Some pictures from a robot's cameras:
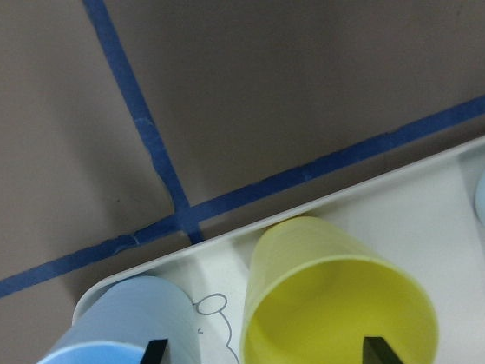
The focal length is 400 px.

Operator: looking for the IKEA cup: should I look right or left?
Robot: right
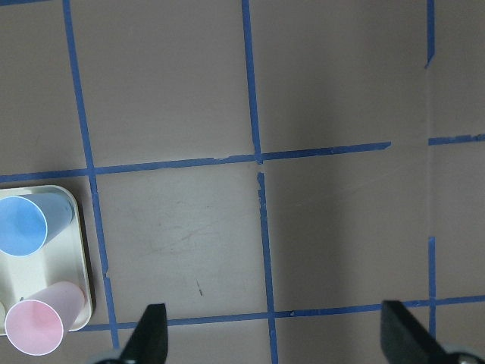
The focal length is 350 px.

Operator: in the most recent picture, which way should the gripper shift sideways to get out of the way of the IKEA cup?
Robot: right
